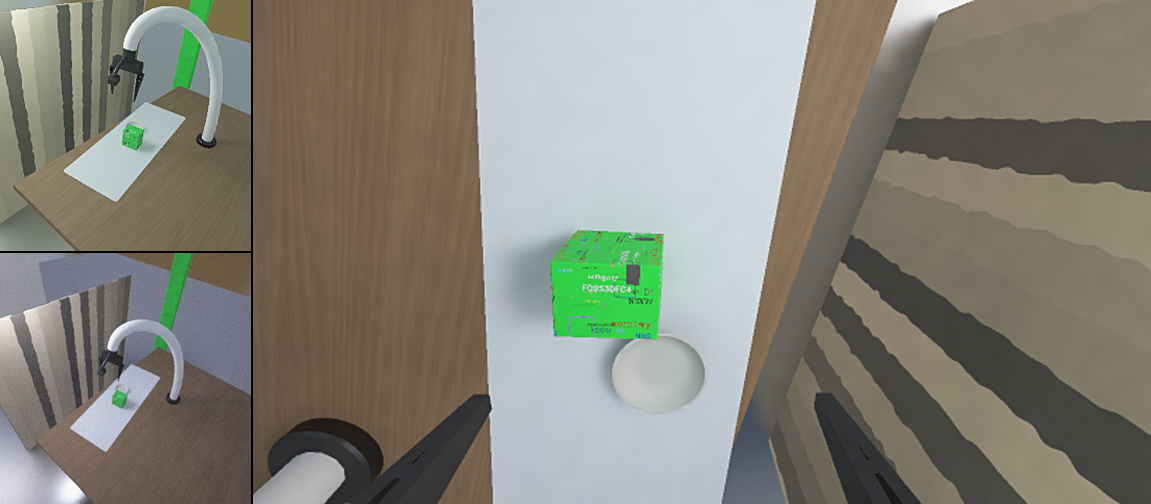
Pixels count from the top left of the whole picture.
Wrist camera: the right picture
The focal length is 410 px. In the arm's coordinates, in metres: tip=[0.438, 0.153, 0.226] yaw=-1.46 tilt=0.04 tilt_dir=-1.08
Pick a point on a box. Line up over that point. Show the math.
Box: at (606, 285)
Where the gripper would land: (670, 207)
Offset right in the image ≈ -0.041 m
Offset up in the image ≈ -0.036 m
Image right, in the arm's axes = (cos(yaw), sin(yaw)) = (cos(-1.46), sin(-1.46)) = (0.111, -0.994)
Image up, in the arm's axes = (-sin(yaw), cos(yaw)) = (0.994, 0.111)
Move = offset right * image right + offset up * image up = -0.041 * (0.111, -0.994) + (-0.036) * (0.994, 0.111) = (-0.040, 0.037) m
New position = tip + move = (0.438, 0.153) + (-0.040, 0.037) = (0.398, 0.190) m
Length of the move = sqrt((-0.040)^2 + 0.037^2) = 0.054 m
Lined up before the move (within 0.02 m)? 0.054 >= 0.02, so no
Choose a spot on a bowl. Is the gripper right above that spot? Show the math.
Bowl: at (660, 374)
Where the gripper would land: (670, 207)
Offset right in the image ≈ -0.011 m
Offset up in the image ≈ -0.162 m
Image right, in the arm's axes = (cos(yaw), sin(yaw)) = (cos(-1.46), sin(-1.46)) = (0.111, -0.994)
Image up, in the arm's axes = (-sin(yaw), cos(yaw)) = (0.994, 0.111)
Move = offset right * image right + offset up * image up = -0.011 * (0.111, -0.994) + (-0.162) * (0.994, 0.111) = (-0.162, -0.007) m
New position = tip + move = (0.438, 0.153) + (-0.162, -0.007) = (0.276, 0.146) m
Length of the move = sqrt((-0.162)^2 + (-0.007)^2) = 0.162 m
Lined up (within 0.02 m)? 0.162 >= 0.02, so no
